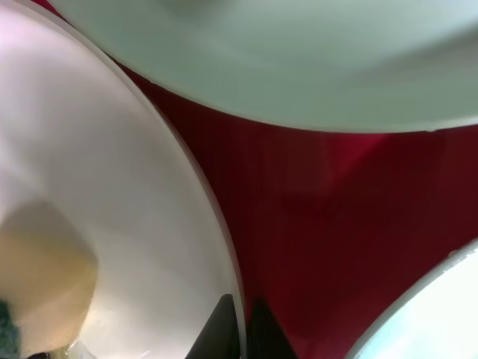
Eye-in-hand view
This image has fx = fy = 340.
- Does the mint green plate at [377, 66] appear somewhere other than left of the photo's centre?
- Yes.
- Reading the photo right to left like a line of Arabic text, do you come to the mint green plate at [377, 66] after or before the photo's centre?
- Before.
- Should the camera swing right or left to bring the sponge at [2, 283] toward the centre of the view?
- Left.
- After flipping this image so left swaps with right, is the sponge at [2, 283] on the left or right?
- Right.
